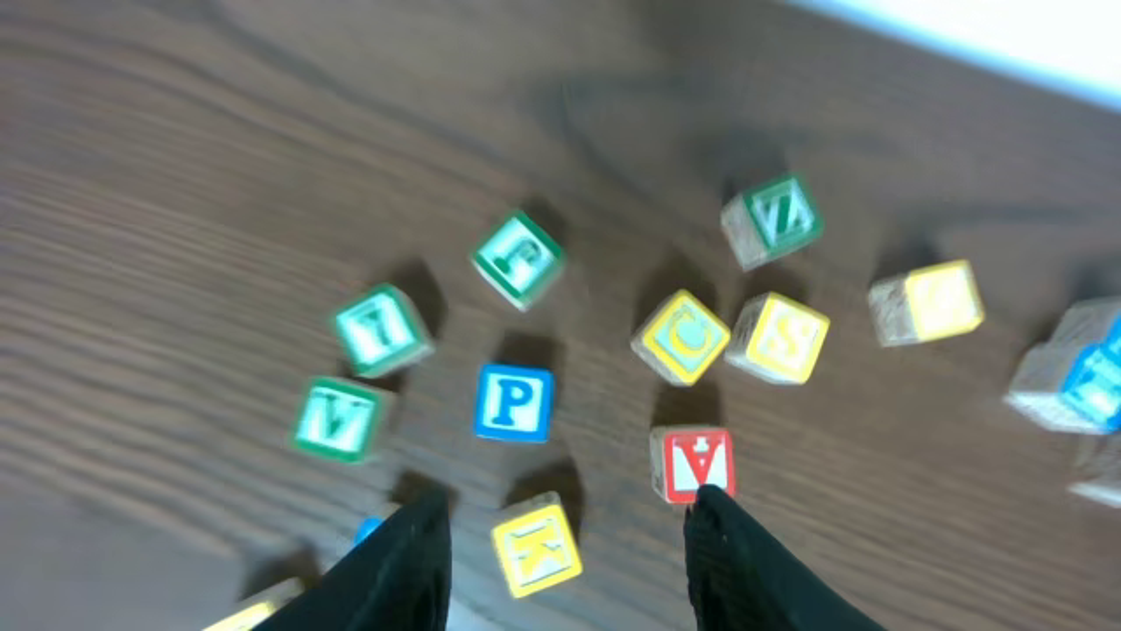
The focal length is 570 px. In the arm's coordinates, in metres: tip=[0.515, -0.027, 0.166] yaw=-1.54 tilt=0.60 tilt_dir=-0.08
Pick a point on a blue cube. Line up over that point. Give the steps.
Blue cube: at (515, 388)
Where the gripper would land: (535, 445)
Error right in the image ≈ -0.009 m
Error up in the image ≈ 0.023 m
Image right, in the arm's axes = (cos(yaw), sin(yaw)) = (cos(-1.54), sin(-1.54)) = (0.031, -1.000)
Image up, in the arm's axes = (-sin(yaw), cos(yaw)) = (1.000, 0.031)
Move = error right × image right + error up × image up = -0.009 × (0.031, -1.000) + 0.023 × (1.000, 0.031) = (0.023, 0.010) m
New position = tip + move = (0.515, -0.027) + (0.023, 0.010) = (0.538, -0.017) m
Distance to move = √(0.023² + 0.010²) = 0.025 m
Lined up to begin with (within 0.02 m)? 0.025 ≥ 0.02, so no
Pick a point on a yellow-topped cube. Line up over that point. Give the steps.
Yellow-topped cube: at (678, 342)
Where the gripper would land: (535, 445)
Error right in the image ≈ 0.060 m
Error up in the image ≈ 0.043 m
Image right, in the arm's axes = (cos(yaw), sin(yaw)) = (cos(-1.54), sin(-1.54)) = (0.031, -1.000)
Image up, in the arm's axes = (-sin(yaw), cos(yaw)) = (1.000, 0.031)
Move = error right × image right + error up × image up = 0.060 × (0.031, -1.000) + 0.043 × (1.000, 0.031) = (0.045, -0.059) m
New position = tip + move = (0.515, -0.027) + (0.045, -0.059) = (0.560, -0.086) m
Distance to move = √(0.045² + (-0.059)²) = 0.074 m
Lined up to begin with (within 0.02 m)? 0.074 ≥ 0.02, so no
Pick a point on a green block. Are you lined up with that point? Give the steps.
Green block: at (344, 412)
Where the gripper would land: (535, 445)
Error right in the image ≈ -0.080 m
Error up in the image ≈ 0.012 m
Image right, in the arm's axes = (cos(yaw), sin(yaw)) = (cos(-1.54), sin(-1.54)) = (0.031, -1.000)
Image up, in the arm's axes = (-sin(yaw), cos(yaw)) = (1.000, 0.031)
Move = error right × image right + error up × image up = -0.080 × (0.031, -1.000) + 0.012 × (1.000, 0.031) = (0.010, 0.080) m
New position = tip + move = (0.515, -0.027) + (0.010, 0.080) = (0.525, 0.053) m
Distance to move = √(0.010² + 0.080²) = 0.081 m
Lined up (within 0.02 m)? 0.081 ≥ 0.02, so no
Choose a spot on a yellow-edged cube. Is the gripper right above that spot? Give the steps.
Yellow-edged cube: at (780, 332)
Where the gripper would land: (535, 445)
Error right in the image ≈ 0.106 m
Error up in the image ≈ 0.049 m
Image right, in the arm's axes = (cos(yaw), sin(yaw)) = (cos(-1.54), sin(-1.54)) = (0.031, -1.000)
Image up, in the arm's axes = (-sin(yaw), cos(yaw)) = (1.000, 0.031)
Move = error right × image right + error up × image up = 0.106 × (0.031, -1.000) + 0.049 × (1.000, 0.031) = (0.052, -0.104) m
New position = tip + move = (0.515, -0.027) + (0.052, -0.104) = (0.567, -0.131) m
Distance to move = √(0.052² + (-0.104)²) = 0.116 m
Lined up (within 0.02 m)? 0.116 ≥ 0.02, so no
